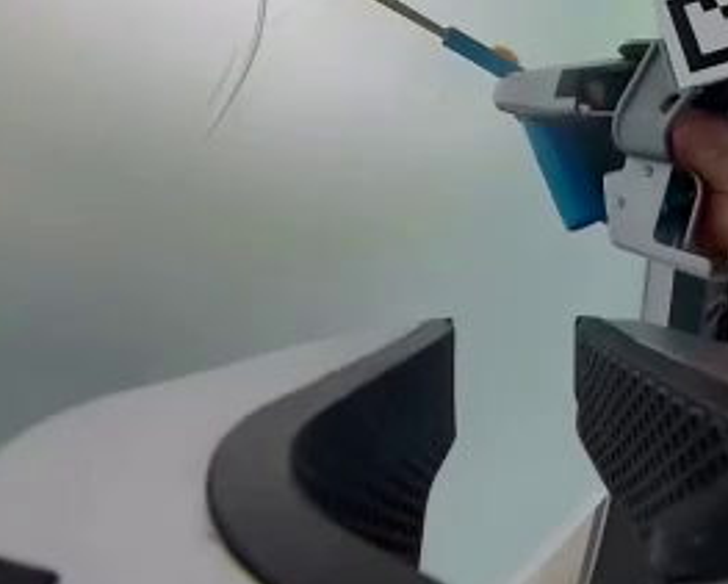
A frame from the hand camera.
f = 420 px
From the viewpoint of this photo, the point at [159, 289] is 21.8 centimetres away.
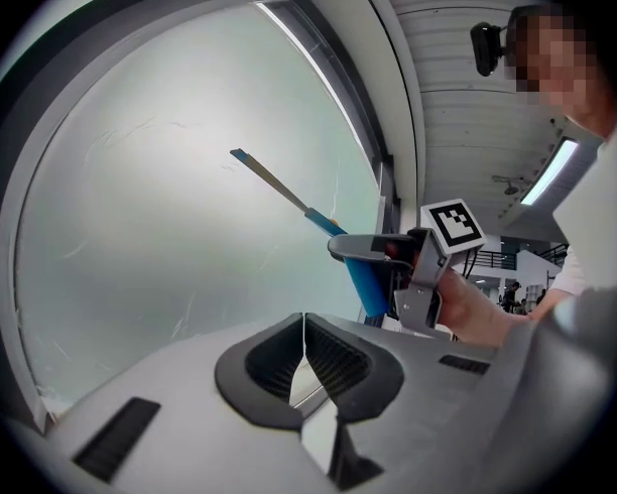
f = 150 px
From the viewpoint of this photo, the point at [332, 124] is 58.2 centimetres away.
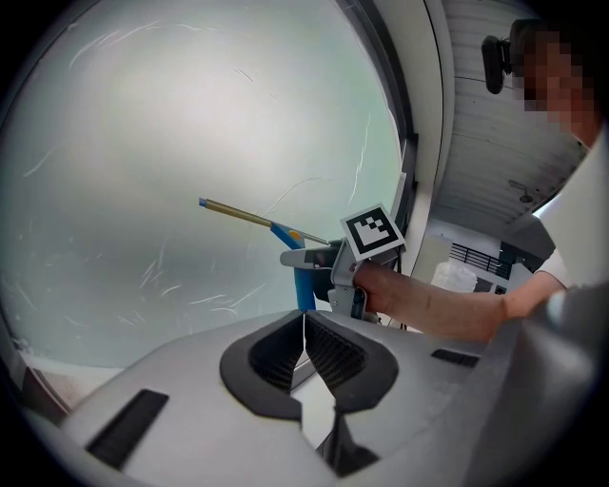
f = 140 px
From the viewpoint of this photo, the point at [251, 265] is 27.3 centimetres away.
